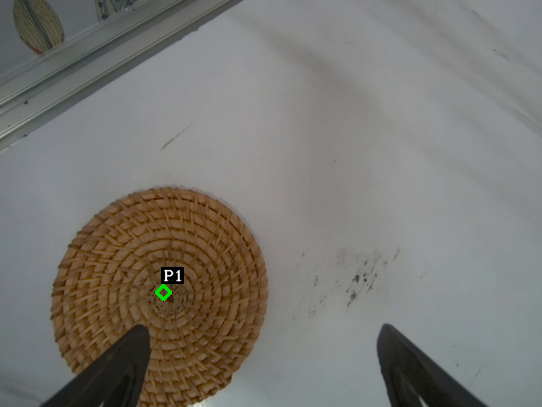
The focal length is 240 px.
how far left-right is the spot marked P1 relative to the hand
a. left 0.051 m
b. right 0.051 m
a
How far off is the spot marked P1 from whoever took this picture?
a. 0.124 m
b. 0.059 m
a
